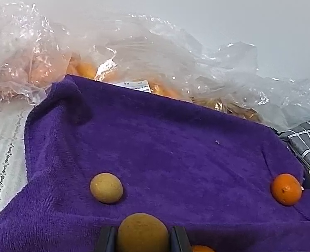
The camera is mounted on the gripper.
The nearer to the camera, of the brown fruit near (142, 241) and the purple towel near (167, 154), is the brown fruit.
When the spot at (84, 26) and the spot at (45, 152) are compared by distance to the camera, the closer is the spot at (45, 152).
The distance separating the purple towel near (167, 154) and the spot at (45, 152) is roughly 0.143 meters.
